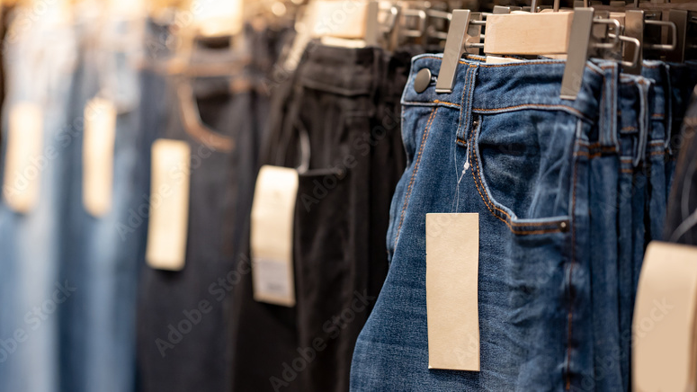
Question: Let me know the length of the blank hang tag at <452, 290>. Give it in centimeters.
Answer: About 15.4 cm.

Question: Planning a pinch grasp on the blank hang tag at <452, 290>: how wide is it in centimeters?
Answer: About 5.1 cm.

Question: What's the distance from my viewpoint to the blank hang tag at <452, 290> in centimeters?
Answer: About 112.1 cm.

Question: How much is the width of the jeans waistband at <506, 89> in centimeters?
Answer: About 4.5 cm.

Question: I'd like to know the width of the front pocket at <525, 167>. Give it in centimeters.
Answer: About 9.7 cm.

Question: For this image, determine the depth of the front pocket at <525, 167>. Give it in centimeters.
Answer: About 108.3 cm.

